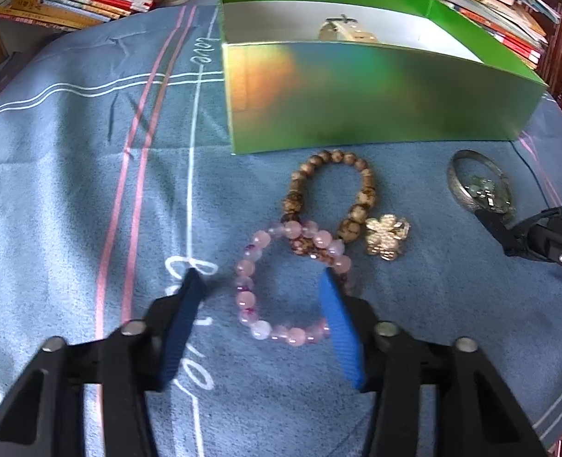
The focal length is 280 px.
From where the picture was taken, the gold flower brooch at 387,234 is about 5.2 inches away.
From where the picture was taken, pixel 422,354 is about 2.8 inches away.
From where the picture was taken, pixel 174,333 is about 3.1 inches away.
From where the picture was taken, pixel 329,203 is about 6.0 inches away.
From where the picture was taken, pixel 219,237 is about 5.5 inches away.
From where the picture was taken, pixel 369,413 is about 3.9 inches away.
